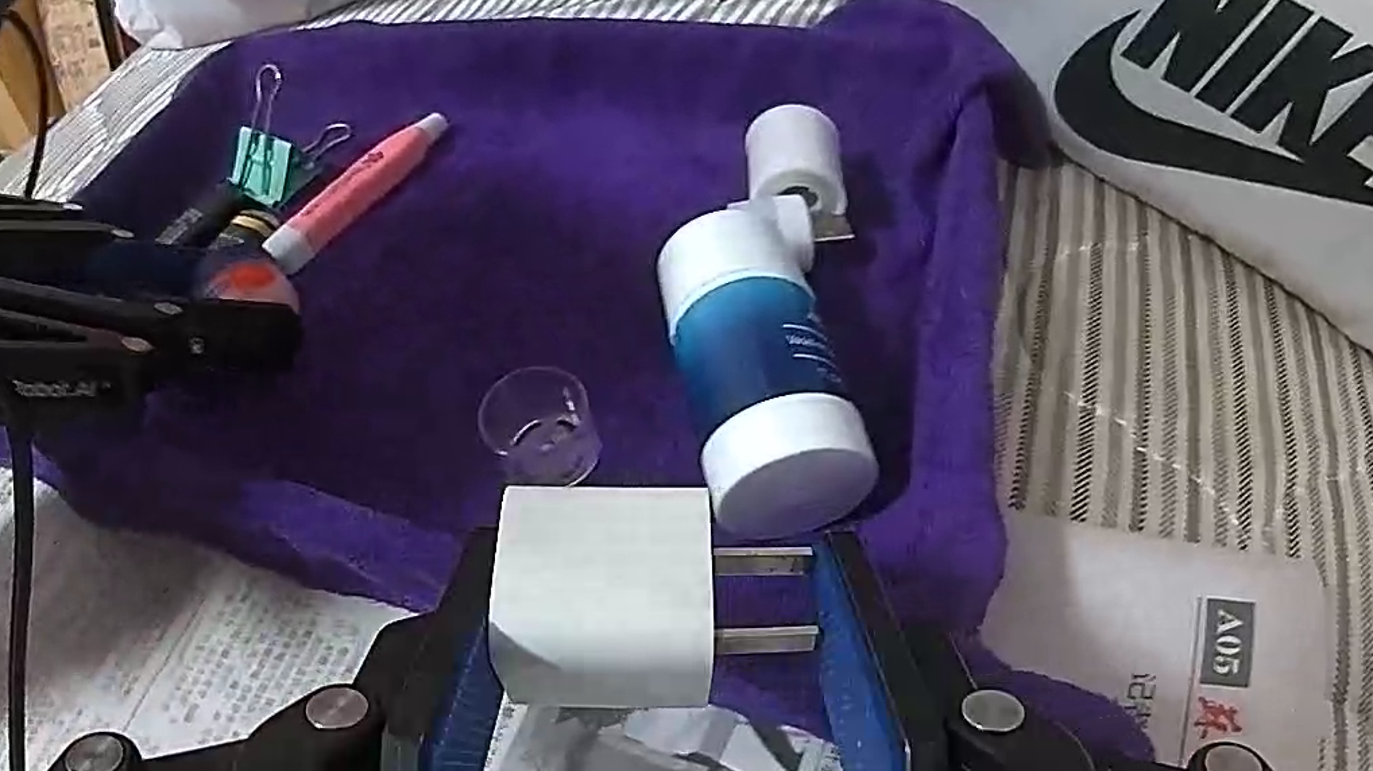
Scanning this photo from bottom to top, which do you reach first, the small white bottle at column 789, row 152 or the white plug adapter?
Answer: The white plug adapter
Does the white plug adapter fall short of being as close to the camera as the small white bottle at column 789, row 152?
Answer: No
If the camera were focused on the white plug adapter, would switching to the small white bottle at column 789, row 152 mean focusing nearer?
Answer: No
